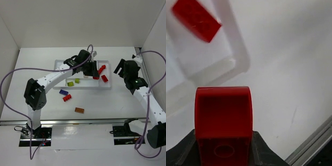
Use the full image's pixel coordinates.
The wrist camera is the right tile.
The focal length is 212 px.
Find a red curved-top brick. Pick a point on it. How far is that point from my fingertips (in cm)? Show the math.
Where the fingertips would meet: pixel (221, 135), depth ≈ 14.9 cm
Red curved-top brick: pixel (222, 123), depth ≈ 12.5 cm
Ahead = object depth - fingertip depth = 12.5 - 14.9 = -2.4 cm
Right of the fingertips ≈ 0.1 cm
Down from the fingertips ≈ -1.0 cm
Distance = √(ahead² + right² + down²) = √((-2.4)² + 0.1² + (-1.0)²) = 2.6 cm
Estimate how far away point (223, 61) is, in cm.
32.6
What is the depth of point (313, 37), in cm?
41.8
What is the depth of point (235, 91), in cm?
12.7
